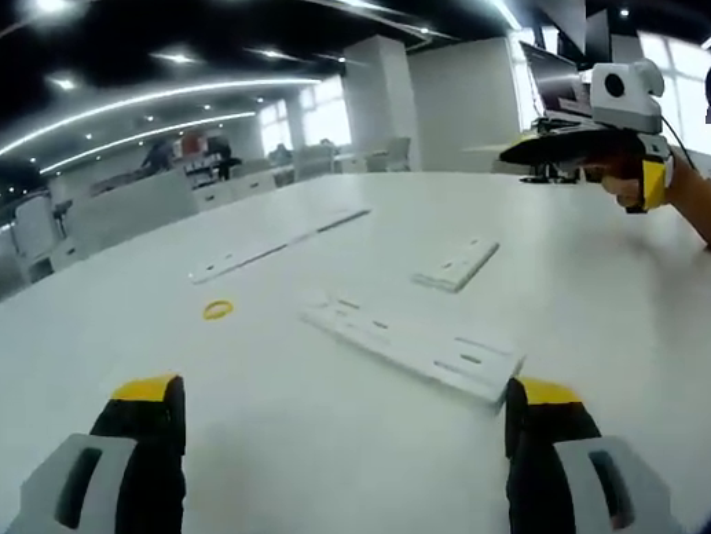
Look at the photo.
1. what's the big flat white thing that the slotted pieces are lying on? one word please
table
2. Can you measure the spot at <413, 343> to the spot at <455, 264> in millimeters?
117 mm
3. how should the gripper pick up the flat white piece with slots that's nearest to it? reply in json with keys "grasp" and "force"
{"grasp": "close the jaws across its narrow width, near the middle", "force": "gentle but firm"}
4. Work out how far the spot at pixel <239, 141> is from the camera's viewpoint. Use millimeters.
5144 mm
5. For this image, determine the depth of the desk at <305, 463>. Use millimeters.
117 mm
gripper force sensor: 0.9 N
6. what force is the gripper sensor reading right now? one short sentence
the gripper force sensor reads 0.9 N.
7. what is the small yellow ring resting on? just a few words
the white tabletop
